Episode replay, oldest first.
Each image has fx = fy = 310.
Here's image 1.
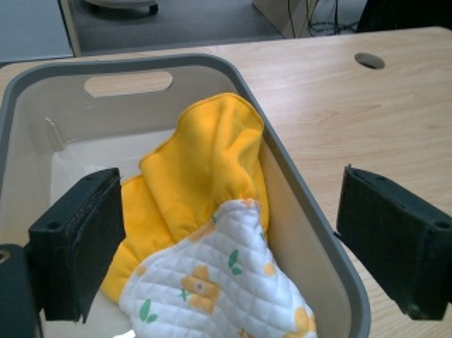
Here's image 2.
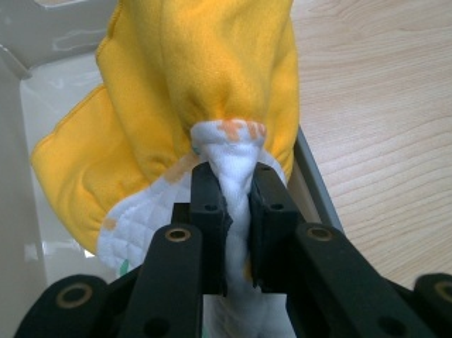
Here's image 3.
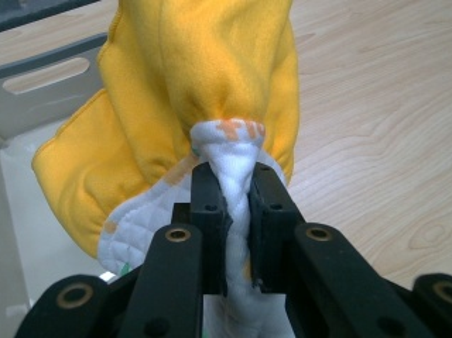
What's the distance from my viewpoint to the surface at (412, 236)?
32.2 cm
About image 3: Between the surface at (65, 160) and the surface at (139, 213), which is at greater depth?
the surface at (65, 160)
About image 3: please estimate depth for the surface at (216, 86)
8.3 cm
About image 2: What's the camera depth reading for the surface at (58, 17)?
23.0 cm
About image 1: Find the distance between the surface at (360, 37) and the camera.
56.4 cm
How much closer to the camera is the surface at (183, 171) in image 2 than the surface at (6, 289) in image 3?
11.7 cm
